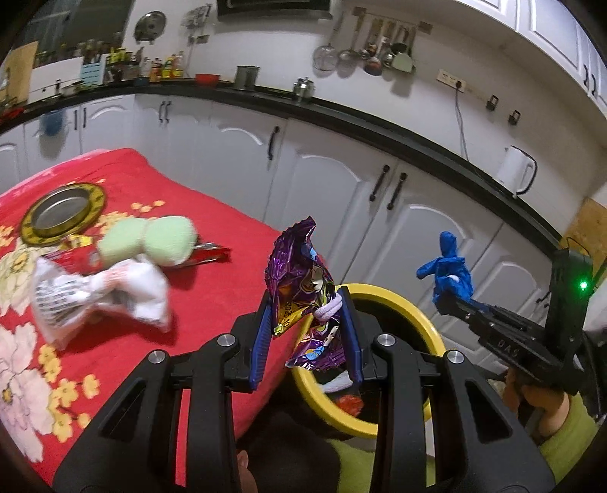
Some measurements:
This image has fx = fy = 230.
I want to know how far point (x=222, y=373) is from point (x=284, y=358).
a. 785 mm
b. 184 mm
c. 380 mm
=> b. 184 mm
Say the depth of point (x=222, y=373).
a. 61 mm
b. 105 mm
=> a. 61 mm
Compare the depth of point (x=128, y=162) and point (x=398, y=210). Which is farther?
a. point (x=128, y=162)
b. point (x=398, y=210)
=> b. point (x=398, y=210)
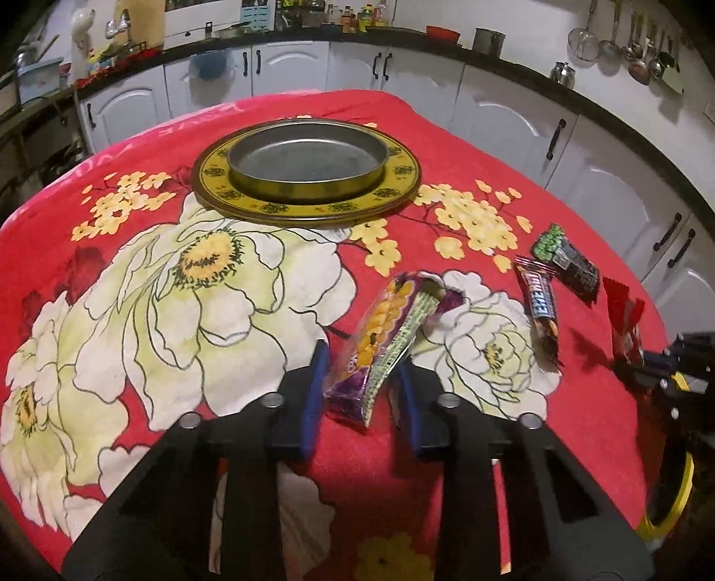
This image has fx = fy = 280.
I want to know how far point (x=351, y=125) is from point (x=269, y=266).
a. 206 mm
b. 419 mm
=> a. 206 mm
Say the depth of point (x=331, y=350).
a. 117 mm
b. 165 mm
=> a. 117 mm
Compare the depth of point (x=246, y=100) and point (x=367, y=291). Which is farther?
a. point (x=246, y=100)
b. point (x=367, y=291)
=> a. point (x=246, y=100)
